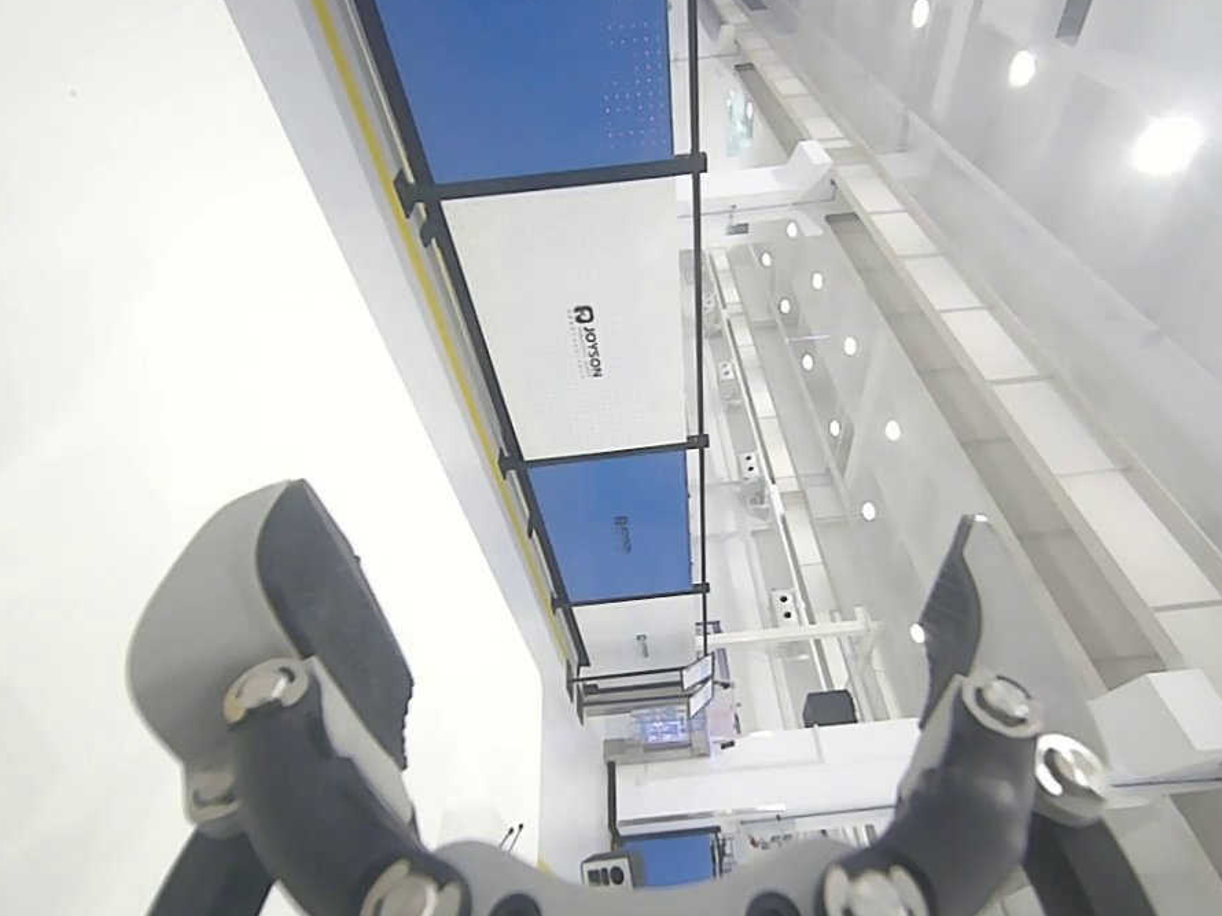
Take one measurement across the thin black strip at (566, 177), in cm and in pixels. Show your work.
Physical span: about 99.5 cm
Opposite edges: (413, 196), (708, 161)
Span in the image = sqrt((708 - 413)^2 + (196 - 161)^2) = 297 px
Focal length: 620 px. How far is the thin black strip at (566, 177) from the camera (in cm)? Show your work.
Depth = focal length * physical span / span in the image = 620 * 99.5 / 297 = 207.7 cm
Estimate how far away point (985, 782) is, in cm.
7.1
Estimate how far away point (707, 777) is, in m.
4.136
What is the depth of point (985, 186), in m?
3.908
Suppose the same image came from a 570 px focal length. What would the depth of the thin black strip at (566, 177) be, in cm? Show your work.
Depth = focal length * physical span / span in the image = 570 * 99.5 / 297 = 191.0 cm
